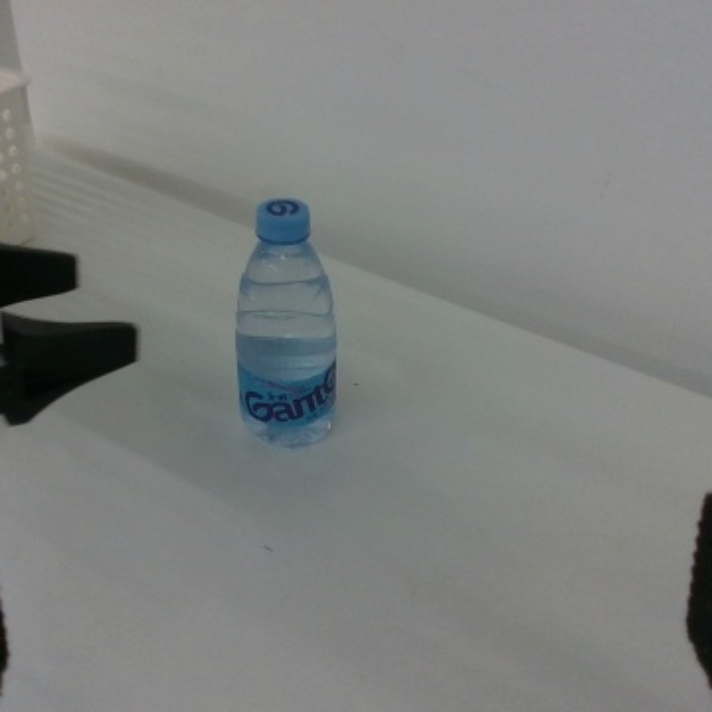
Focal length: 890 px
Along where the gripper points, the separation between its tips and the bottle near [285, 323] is 421mm.
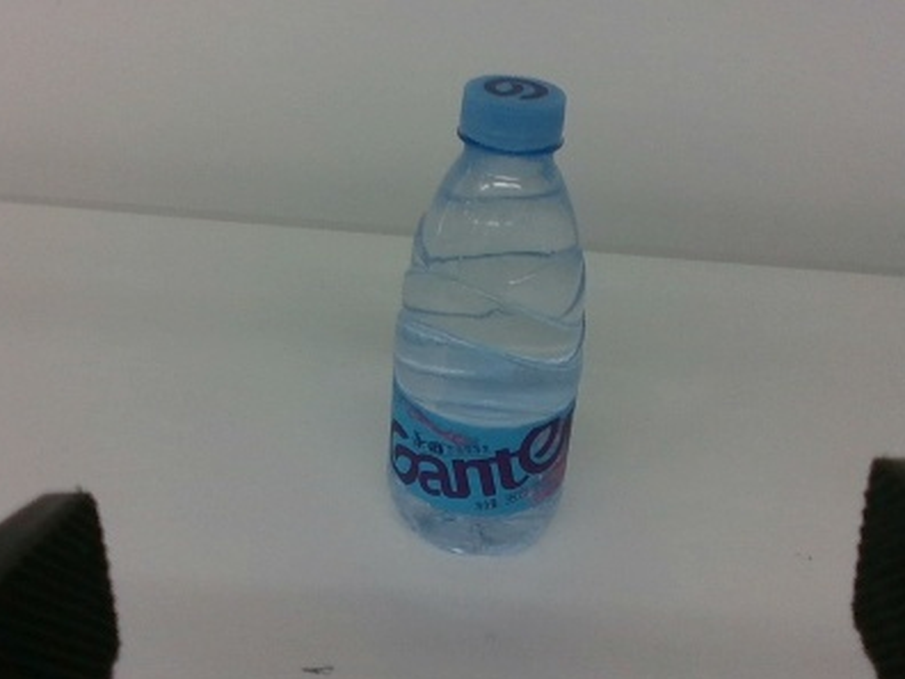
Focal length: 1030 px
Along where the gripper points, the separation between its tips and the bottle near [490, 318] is 207mm.
